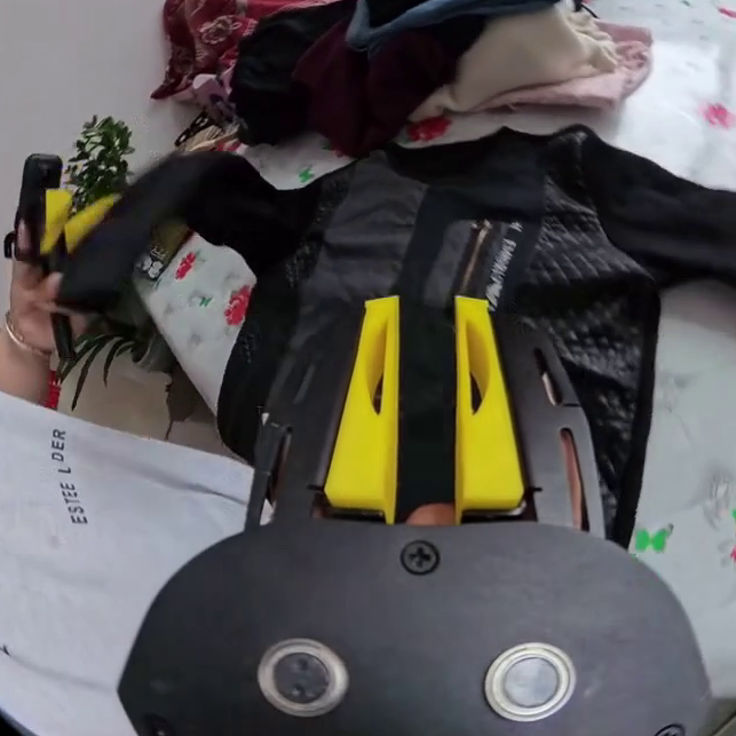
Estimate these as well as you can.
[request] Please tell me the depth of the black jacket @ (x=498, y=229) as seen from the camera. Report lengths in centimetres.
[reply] 37.8
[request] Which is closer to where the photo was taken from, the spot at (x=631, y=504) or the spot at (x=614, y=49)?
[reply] spot at (x=631, y=504)
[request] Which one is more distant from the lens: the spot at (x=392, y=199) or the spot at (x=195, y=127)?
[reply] spot at (x=195, y=127)
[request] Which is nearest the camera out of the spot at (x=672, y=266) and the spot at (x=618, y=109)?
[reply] spot at (x=672, y=266)
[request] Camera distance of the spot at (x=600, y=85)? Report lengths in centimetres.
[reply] 30.7
